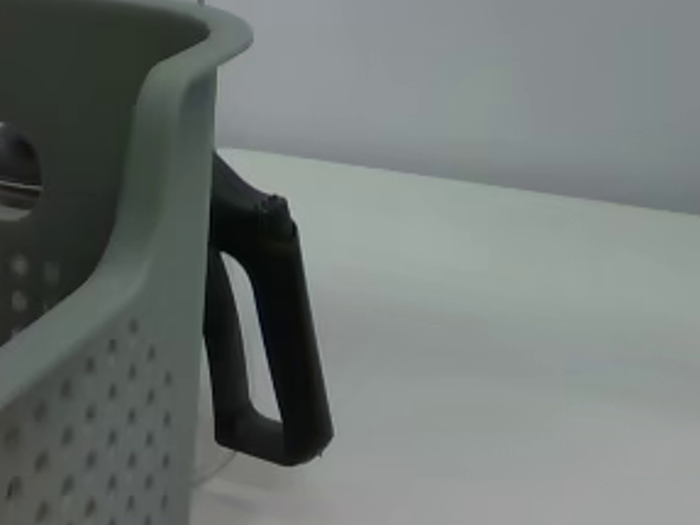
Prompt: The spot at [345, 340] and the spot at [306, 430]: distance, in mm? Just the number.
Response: 161

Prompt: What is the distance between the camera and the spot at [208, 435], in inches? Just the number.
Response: 21.9

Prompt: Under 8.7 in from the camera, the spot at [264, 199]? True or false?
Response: false

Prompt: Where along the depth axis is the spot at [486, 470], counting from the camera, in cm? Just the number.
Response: 55.8

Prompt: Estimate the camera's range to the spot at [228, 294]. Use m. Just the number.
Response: 0.506

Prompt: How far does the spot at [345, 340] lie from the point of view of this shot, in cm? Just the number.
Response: 66.1

